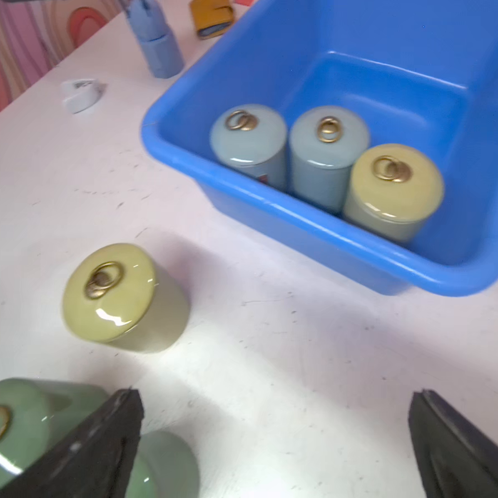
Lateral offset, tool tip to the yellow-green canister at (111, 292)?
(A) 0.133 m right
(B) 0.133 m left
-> B
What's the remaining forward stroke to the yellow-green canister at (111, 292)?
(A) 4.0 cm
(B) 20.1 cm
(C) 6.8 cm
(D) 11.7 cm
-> D
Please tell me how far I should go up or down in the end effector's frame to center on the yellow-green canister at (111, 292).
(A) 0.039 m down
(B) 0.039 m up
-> A
